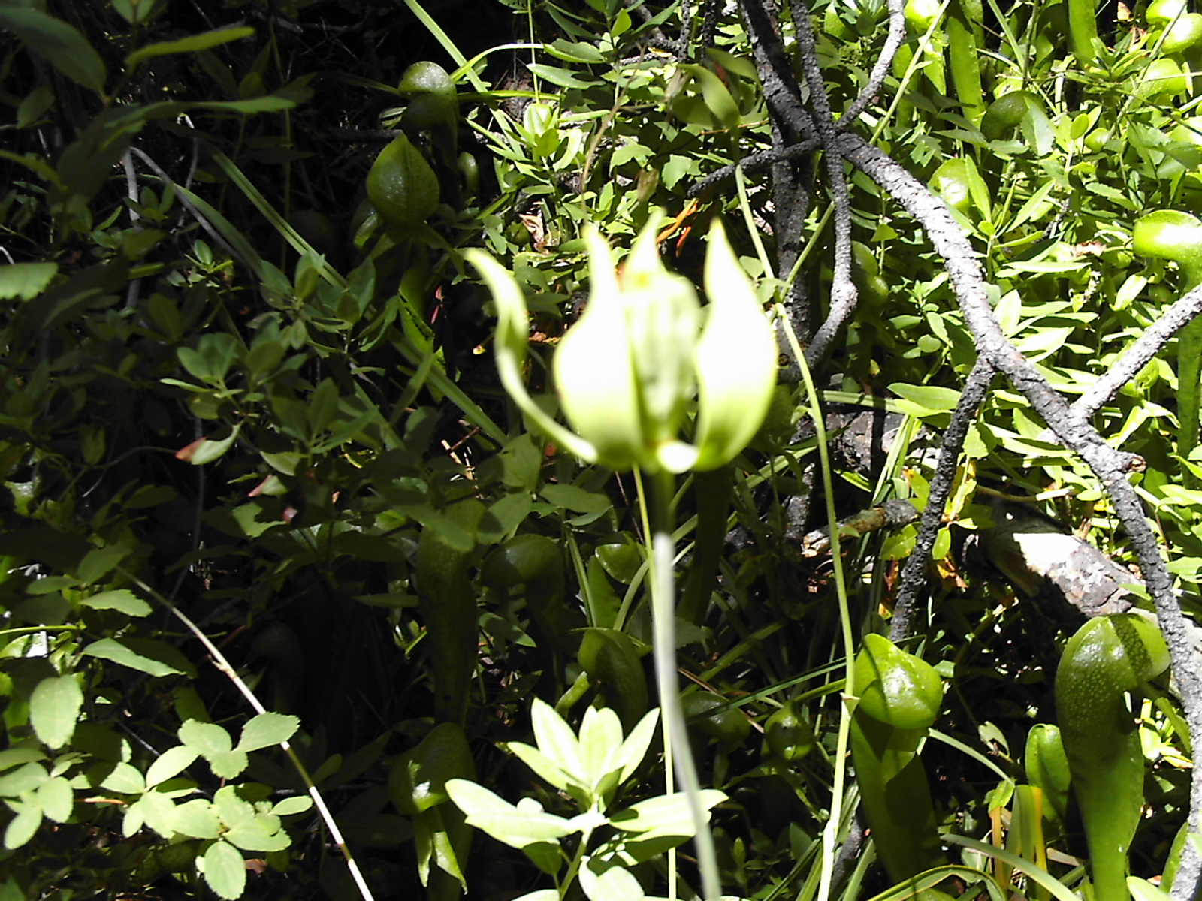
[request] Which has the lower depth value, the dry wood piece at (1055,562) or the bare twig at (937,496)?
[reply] the bare twig
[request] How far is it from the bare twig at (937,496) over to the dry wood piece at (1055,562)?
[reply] 0.244 metres
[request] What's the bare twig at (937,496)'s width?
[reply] 0.014 metres
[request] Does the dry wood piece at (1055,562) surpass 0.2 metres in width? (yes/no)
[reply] no
